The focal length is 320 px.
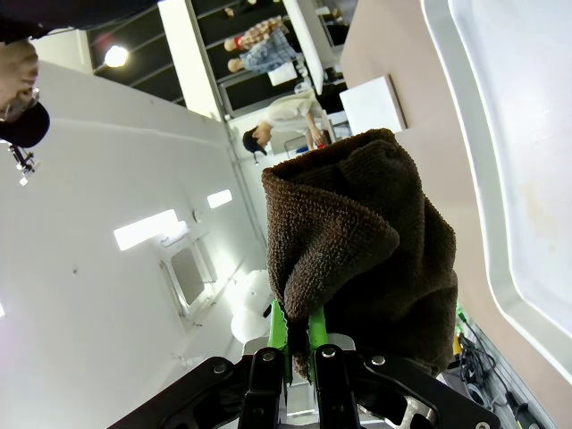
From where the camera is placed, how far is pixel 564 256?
199 mm

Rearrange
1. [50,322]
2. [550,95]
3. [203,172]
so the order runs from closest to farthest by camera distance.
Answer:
[550,95], [50,322], [203,172]

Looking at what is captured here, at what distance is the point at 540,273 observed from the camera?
24.1 cm

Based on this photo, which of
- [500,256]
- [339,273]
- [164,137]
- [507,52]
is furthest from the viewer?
[164,137]

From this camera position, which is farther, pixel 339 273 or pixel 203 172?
pixel 203 172

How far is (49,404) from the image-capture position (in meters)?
1.237

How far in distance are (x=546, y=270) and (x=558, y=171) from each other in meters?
0.100

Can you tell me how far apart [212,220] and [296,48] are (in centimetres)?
254.6

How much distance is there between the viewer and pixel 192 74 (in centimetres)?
519.8

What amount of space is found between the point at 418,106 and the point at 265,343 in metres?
0.465

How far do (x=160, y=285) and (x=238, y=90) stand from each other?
3988 mm

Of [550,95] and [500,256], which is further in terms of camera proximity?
[500,256]

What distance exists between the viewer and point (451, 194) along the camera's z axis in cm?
44.2

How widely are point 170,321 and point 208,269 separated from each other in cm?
112.5

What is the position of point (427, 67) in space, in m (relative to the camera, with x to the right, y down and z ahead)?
(0.188, -0.204, 0.371)

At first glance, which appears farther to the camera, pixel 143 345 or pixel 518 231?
pixel 143 345

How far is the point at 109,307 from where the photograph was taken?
2030 millimetres

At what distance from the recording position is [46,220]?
1688mm

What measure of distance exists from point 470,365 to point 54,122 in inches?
109.21

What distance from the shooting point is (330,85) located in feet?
6.032

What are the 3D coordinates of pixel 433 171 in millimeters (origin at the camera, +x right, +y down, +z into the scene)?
(242, -82, 492)

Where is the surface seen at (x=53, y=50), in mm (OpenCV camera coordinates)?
(-3338, -2452, 3348)

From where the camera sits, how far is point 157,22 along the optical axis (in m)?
4.965
